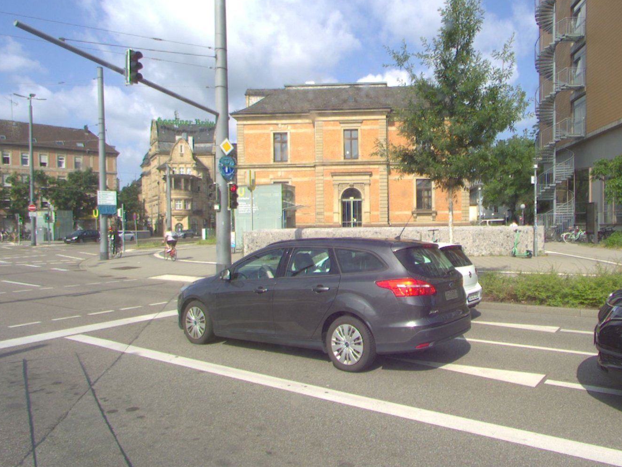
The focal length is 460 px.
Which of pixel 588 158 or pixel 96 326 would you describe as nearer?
pixel 96 326

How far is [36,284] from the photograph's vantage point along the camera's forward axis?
52.4 ft

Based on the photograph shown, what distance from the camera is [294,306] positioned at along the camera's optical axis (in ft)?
18.5

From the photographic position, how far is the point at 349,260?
695 centimetres

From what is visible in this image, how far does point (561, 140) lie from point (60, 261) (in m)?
33.5

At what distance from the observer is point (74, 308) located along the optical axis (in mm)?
10452

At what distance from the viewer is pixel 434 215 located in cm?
3838

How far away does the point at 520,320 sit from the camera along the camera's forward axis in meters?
8.19

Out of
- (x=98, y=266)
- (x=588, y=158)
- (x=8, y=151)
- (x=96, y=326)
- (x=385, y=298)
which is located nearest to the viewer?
(x=385, y=298)

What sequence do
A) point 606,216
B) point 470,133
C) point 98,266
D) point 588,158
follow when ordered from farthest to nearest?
point 588,158
point 606,216
point 98,266
point 470,133

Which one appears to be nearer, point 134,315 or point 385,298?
point 385,298

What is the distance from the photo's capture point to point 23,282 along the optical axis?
16.7 m

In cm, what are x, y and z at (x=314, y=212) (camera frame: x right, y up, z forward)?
(43, 171, 4028)

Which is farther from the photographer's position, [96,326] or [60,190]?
[60,190]

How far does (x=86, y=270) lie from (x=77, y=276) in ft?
9.64

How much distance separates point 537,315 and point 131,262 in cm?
2052

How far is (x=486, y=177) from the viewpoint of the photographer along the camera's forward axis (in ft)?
35.2

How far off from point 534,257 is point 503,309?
11.6 metres

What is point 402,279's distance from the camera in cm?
491

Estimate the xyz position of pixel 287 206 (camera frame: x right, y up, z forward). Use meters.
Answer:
(-1.51, 1.82, 32.32)

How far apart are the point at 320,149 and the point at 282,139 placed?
3789mm

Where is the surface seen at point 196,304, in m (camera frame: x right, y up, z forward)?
(-1.61, -0.98, 6.84)

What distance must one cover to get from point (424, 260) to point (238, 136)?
36.9 metres
